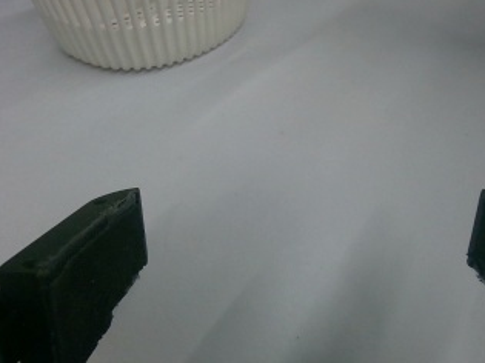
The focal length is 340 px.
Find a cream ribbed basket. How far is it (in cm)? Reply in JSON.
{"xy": [123, 31], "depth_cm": 20.0}
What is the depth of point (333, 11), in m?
0.312
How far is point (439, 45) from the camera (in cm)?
28.3
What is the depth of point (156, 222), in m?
0.157
